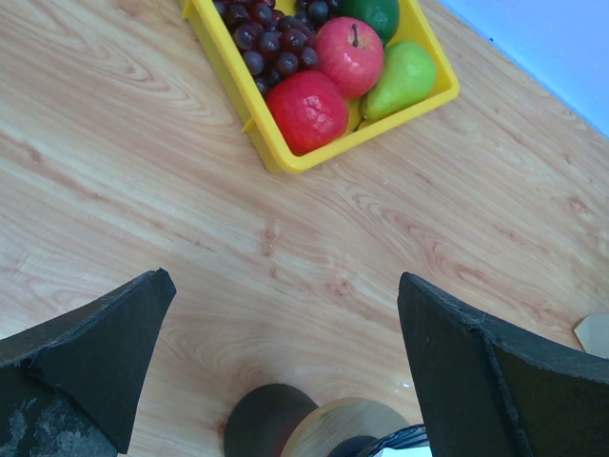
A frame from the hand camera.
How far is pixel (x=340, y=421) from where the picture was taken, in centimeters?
~23.6 centimeters.
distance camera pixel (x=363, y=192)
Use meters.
~0.455 meters.
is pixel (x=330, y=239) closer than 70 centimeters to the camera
Yes.
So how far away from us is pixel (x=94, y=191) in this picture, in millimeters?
~334 millimeters.
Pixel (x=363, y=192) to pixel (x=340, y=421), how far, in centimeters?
~26.9 centimeters.
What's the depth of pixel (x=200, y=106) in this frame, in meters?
~0.390 meters.
